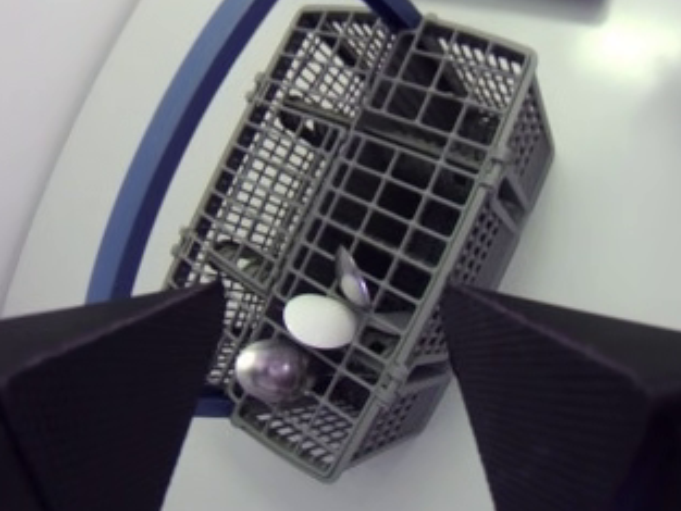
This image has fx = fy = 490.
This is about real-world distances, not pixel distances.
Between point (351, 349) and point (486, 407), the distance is 0.128 m.
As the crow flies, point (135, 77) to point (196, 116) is 0.472 m.
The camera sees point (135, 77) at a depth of 0.542 m.
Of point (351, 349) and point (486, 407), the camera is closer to point (486, 407).
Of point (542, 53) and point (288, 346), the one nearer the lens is point (288, 346).
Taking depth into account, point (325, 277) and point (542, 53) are 0.226 m apart.
